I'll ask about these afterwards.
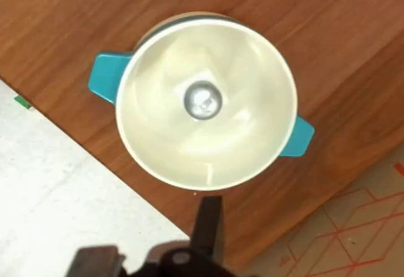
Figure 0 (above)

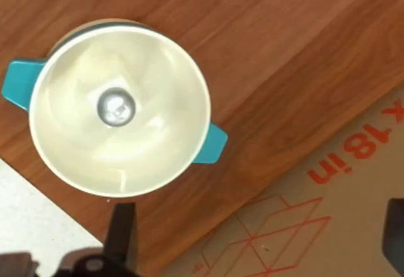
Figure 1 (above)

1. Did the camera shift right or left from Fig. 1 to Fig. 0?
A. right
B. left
B
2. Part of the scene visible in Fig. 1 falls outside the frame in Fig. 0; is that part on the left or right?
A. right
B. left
A
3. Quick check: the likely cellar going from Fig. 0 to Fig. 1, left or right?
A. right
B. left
B
